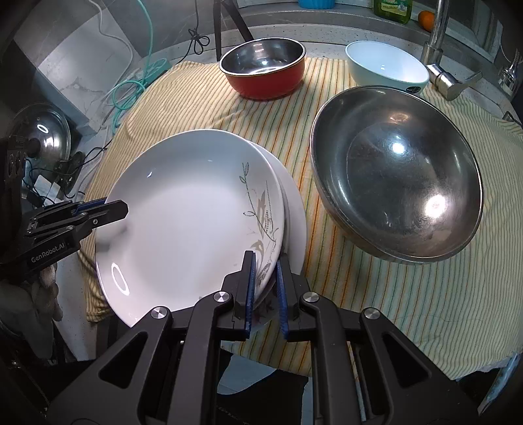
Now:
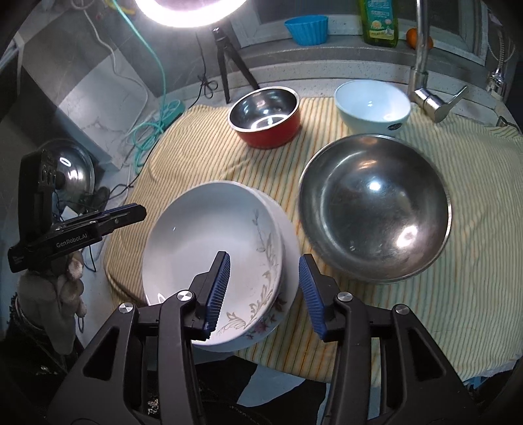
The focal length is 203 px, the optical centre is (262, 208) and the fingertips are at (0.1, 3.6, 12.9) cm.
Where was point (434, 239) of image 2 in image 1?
[461, 216]
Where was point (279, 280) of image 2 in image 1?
[281, 255]
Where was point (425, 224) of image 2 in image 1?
[451, 198]
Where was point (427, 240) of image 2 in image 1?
[454, 216]
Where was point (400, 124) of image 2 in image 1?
[419, 88]
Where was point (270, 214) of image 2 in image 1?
[270, 168]
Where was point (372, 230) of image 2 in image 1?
[392, 197]
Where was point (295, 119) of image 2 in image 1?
[299, 68]
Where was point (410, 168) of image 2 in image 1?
[435, 133]
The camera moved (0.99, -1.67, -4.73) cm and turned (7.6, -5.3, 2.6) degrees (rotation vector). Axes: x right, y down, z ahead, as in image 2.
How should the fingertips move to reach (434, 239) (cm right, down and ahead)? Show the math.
In image 1: (461, 216)
Lens distortion: too large to triangulate
Estimated depth ≈ 12.0 cm
Right of the camera ≈ 14.1 cm
Down from the camera ≈ 2.6 cm
From the fingertips = (right, down, depth) − fingertips = (14.1, 2.6, 12.0) − (0.1, 3.6, 12.9) = (14.0, -1.0, -0.9) cm
Between the fingers? no
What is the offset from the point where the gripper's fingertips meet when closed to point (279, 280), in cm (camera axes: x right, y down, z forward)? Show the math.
In image 1: (281, 255)
Lens distortion: small
Corrected for the turn = (281, 255) rotated by (-7.6, 5.3, -2.6) degrees = (304, 284)
Disparity in x = 304 − 279 = 25 px
Pixels from centre = 304 − 262 = 42 px
Depth = (focal length × move right − pixels from centre × move ahead) / disparity = (203 × 0.99 − 42 × (-4.73)) / 25 = (200.97 − (-198.66)) / 25 = 399.63 / 25 = 16.0 cm
Right of the camera ≈ 1.5 cm
Down from the camera ≈ 6.0 cm
From the fingertips = (right, down, depth) − fingertips = (1.5, 6.0, 16.0) − (0.1, 3.6, 12.9) = (1.4, 2.4, 3.1) cm
Between the fingers? no
